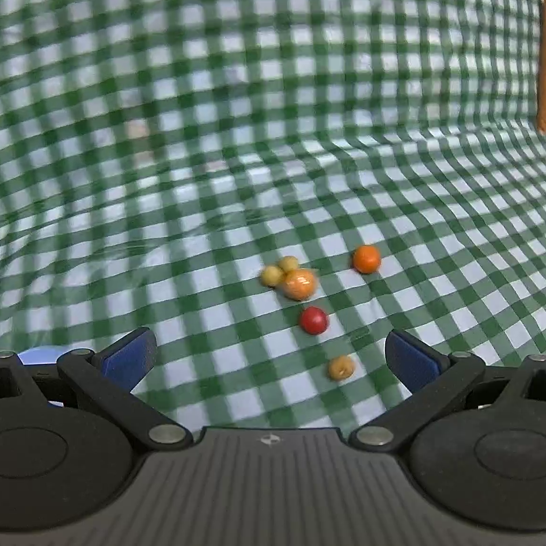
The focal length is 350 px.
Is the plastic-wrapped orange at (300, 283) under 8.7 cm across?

yes

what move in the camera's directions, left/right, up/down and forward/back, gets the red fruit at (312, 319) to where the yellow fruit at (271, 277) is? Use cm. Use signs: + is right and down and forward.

[-4.7, -4.4, 4.5]

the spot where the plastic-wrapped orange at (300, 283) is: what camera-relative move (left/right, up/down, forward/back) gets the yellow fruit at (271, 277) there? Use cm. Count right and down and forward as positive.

[3.4, 0.6, -1.9]

